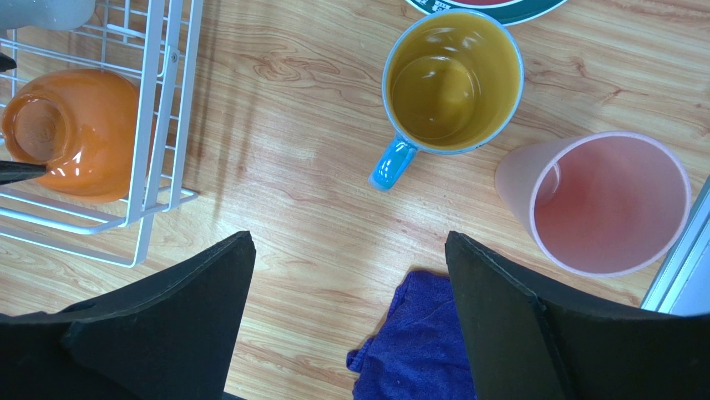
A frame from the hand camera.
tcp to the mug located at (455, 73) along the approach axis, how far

around 20.5 cm

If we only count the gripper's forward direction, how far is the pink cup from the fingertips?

around 10.5 cm

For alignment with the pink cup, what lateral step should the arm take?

right by 19.4 cm

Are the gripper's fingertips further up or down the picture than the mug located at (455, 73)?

down

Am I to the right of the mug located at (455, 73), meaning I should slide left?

no

